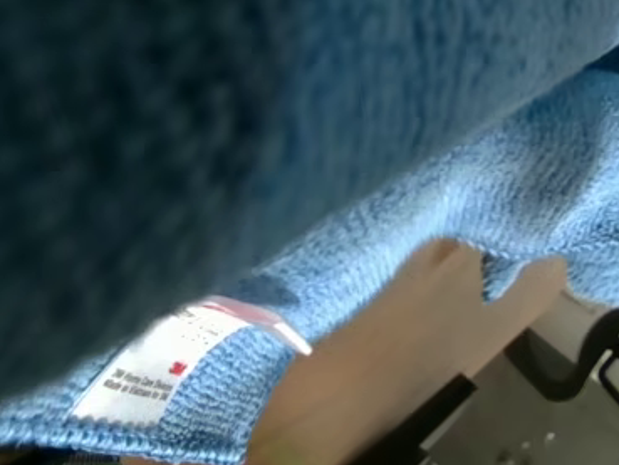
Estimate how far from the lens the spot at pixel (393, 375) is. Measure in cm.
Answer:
26.2 centimeters.
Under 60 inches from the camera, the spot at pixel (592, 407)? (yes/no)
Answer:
No.
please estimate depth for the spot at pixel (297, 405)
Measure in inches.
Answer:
7.1 inches.
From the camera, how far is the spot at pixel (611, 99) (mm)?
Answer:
93 millimeters.
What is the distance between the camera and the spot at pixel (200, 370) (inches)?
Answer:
4.1 inches.
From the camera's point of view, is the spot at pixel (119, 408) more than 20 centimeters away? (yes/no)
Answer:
No.
